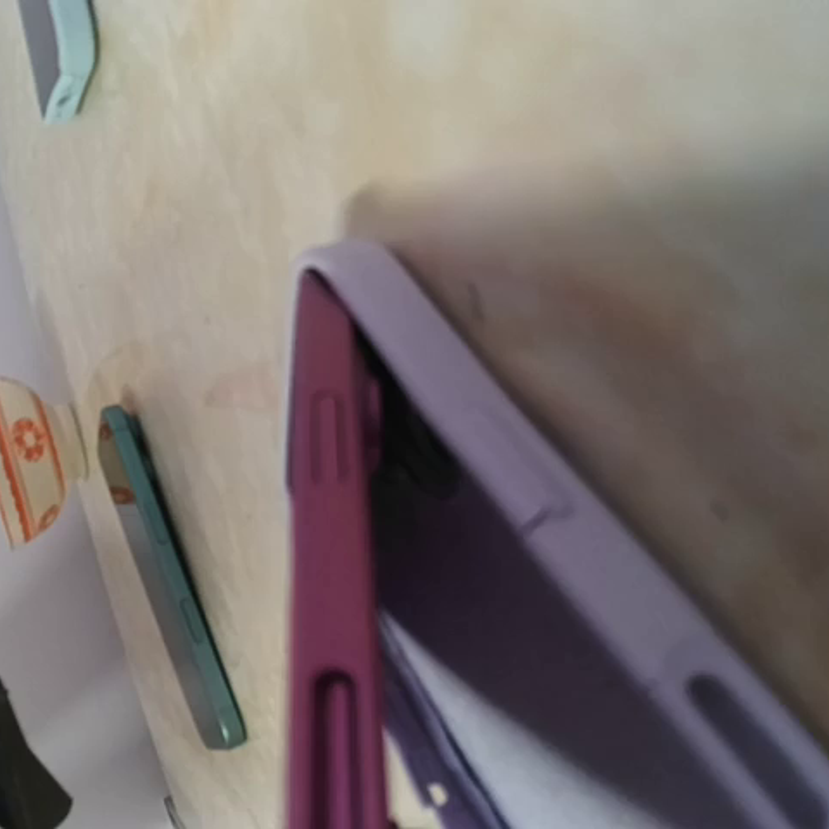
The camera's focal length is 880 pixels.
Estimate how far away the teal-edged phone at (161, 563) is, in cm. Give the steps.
True size ≈ 14.2 cm
Opposite edges: (108, 408), (225, 748)
Size in the image = √((225 - 108)² + (748 - 408)²) = 360 px
Distance from the camera = focal length × true size / size in the image = 880 × 14.2 / 360 = 34.7 cm
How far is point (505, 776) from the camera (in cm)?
13.3
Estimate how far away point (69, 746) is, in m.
0.659
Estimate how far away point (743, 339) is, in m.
0.079
